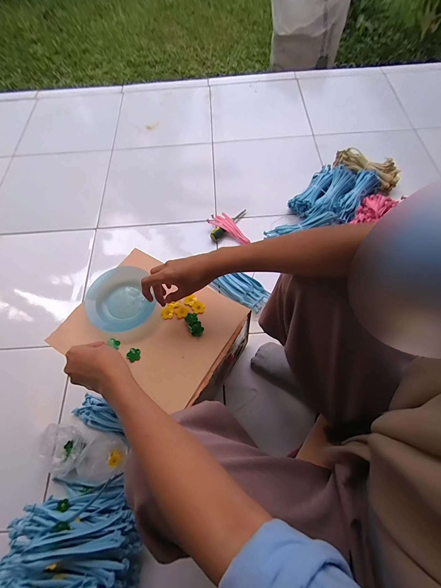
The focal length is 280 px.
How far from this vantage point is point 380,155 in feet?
3.60

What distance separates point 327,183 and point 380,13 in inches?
58.52

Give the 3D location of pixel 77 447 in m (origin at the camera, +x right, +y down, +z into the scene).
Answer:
(-0.307, 0.329, 0.594)

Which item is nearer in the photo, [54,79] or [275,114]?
[275,114]

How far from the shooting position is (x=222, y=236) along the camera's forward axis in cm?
86.4

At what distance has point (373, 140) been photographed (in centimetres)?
103.7

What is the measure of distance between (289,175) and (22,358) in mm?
1155

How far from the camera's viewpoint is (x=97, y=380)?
0.35 metres

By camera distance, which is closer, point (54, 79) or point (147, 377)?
point (147, 377)

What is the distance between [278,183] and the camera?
1261 millimetres

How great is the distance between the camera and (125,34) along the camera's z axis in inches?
74.67

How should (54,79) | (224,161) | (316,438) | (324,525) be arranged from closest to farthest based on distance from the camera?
(324,525) → (316,438) → (224,161) → (54,79)

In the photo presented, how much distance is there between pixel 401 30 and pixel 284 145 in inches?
47.27

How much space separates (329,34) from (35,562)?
2.00 m

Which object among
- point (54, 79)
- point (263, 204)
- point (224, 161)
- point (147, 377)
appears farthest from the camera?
point (54, 79)

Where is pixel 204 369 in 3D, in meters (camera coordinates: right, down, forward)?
(-0.027, 0.126, 0.461)

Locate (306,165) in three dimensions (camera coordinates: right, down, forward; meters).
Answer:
(0.343, -0.510, 1.123)

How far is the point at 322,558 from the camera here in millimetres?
180

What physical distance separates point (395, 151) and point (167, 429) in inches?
50.29

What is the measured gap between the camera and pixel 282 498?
0.33 metres

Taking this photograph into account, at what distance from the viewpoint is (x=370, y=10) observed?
1.55 m

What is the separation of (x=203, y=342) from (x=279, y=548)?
32.1 cm

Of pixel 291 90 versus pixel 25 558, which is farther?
pixel 291 90
